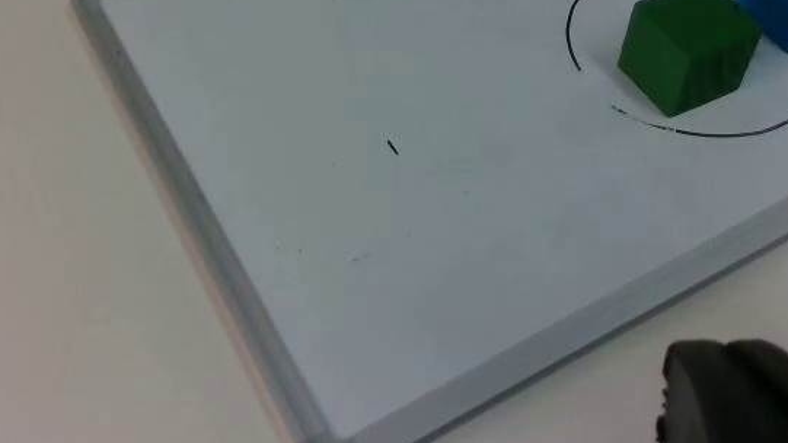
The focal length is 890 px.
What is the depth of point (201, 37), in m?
0.577
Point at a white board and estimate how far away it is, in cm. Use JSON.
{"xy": [423, 276], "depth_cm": 45.1}
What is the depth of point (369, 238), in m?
0.468
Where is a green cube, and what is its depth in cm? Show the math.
Location: (689, 48)
Endpoints: (642, 0), (732, 91)
Span in pixels = √((732 - 642)² + (91 - 0)²) = 128 px
Real span ≈ 7.5 cm
Depth = focal length × real span / span in pixels = 890 × 7.5 / 128 = 52.1 cm
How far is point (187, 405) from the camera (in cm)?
41.4
